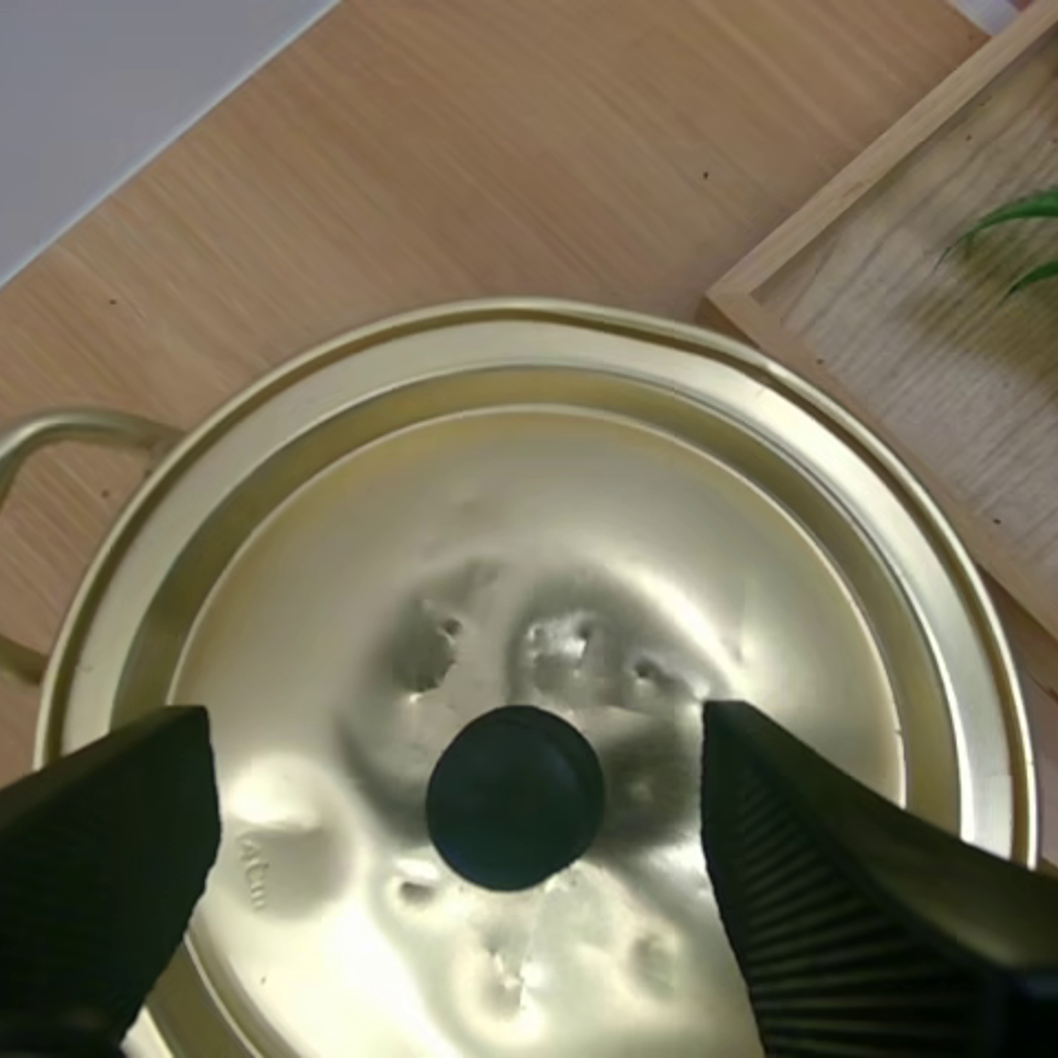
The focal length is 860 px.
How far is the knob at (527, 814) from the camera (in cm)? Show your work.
Physical span ≈ 2.5 cm
Opposite edges: (452, 739), (574, 861)
Span in the image = √((574 - 452)² + (861 - 739)²) = 173 px
Distance = focal length × physical span / span in the image = 860 × 2.5 / 173 = 12.4 cm
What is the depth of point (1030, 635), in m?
0.20
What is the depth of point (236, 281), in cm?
24.3
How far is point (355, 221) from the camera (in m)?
0.24
